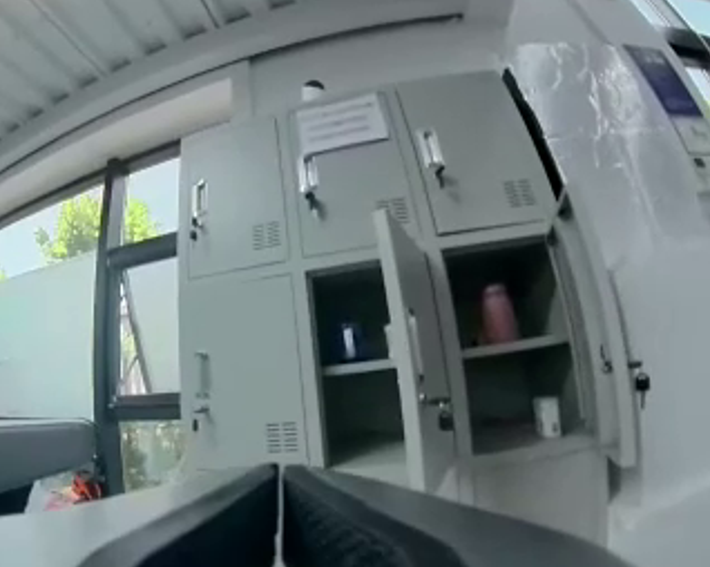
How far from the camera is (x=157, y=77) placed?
1.406 meters

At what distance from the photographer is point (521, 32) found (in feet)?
4.749

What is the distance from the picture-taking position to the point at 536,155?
0.759 m

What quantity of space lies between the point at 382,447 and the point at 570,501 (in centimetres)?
42.5

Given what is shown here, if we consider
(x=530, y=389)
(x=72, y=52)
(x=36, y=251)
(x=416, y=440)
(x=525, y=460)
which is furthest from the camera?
(x=36, y=251)

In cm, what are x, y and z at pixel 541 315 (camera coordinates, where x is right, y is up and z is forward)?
(49.7, -8.1, 86.9)

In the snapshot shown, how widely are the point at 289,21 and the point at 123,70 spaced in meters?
0.966

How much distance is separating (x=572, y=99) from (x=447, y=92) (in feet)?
1.154

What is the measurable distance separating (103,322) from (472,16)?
2434 mm

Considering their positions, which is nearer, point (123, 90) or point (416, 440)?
point (416, 440)

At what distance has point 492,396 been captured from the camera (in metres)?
0.944

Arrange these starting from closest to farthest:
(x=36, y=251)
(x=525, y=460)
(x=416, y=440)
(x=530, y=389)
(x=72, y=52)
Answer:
(x=416, y=440), (x=525, y=460), (x=530, y=389), (x=72, y=52), (x=36, y=251)

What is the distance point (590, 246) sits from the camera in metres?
0.466

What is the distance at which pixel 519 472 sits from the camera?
0.602m

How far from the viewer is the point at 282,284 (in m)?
0.718

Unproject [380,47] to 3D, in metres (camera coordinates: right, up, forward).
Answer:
(0.160, 1.119, 1.457)

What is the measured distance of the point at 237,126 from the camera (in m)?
0.841

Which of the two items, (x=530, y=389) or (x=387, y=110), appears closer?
(x=387, y=110)

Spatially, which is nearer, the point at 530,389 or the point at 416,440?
the point at 416,440

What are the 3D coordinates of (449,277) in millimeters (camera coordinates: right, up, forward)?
(254, 15, 908)

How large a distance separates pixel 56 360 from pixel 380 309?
189.6cm

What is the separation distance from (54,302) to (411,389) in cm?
220.4

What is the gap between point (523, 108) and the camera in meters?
0.824
